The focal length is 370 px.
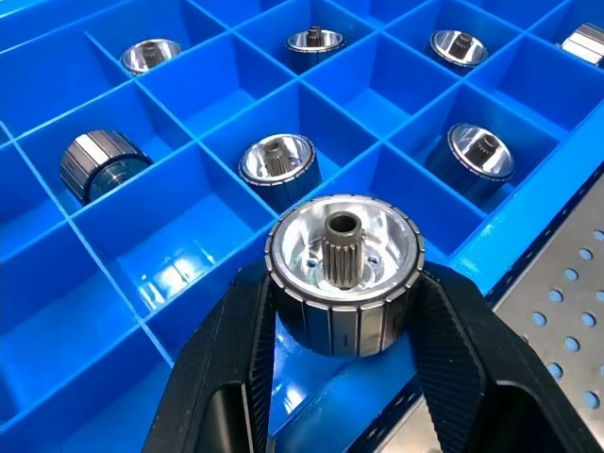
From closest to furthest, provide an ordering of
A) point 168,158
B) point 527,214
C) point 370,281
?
point 370,281
point 527,214
point 168,158

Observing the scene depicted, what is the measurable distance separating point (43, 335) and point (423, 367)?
0.498 feet

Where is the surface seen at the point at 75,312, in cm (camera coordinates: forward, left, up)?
(15.9, 9.4, -3.7)

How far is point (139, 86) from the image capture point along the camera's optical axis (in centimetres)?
17.3

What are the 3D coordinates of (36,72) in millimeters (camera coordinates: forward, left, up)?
(187, 131, 77)

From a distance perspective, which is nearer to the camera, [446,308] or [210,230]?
[446,308]

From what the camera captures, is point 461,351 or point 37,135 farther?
point 37,135

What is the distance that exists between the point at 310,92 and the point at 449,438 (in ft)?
0.484

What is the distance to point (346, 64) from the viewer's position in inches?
7.65

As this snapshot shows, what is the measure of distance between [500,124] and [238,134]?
0.401 feet

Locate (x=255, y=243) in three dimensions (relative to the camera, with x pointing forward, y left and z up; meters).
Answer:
(0.134, 0.015, -0.006)

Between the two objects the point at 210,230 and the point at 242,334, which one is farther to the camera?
the point at 210,230

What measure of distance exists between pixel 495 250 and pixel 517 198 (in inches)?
0.97

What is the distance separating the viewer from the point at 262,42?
0.207 meters

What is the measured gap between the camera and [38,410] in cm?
10.7

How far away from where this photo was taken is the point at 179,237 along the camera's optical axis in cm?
17.6

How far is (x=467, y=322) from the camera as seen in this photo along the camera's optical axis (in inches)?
2.65

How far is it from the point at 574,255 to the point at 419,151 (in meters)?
0.090

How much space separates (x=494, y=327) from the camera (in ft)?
0.219

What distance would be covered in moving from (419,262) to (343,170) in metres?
0.075

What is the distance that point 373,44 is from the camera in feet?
0.649

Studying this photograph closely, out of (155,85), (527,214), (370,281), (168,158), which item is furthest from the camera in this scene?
(155,85)

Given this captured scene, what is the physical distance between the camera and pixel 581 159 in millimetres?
139
